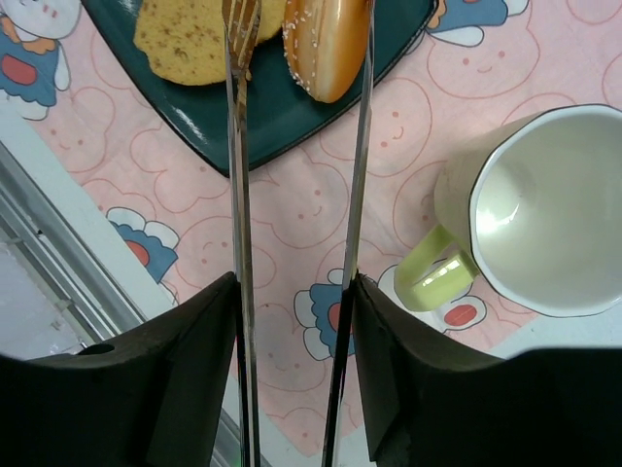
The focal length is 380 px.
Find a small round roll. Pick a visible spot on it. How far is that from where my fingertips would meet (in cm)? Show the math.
Where the fingertips would meet: pixel (295, 281), depth ≈ 14.9 cm
Small round roll: pixel (325, 31), depth ≈ 18.9 cm
Forward = object depth - fingertip depth = 18.9 - 14.9 = 4.0 cm
Right of the fingertips ≈ 1.3 cm
Down from the fingertips ≈ -12.0 cm
Distance = √(forward² + right² + down²) = √(4.0² + 1.3² + (-12.0)²) = 12.7 cm
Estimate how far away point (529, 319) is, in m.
0.268
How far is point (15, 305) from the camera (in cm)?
30.8
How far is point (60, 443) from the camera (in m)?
0.049
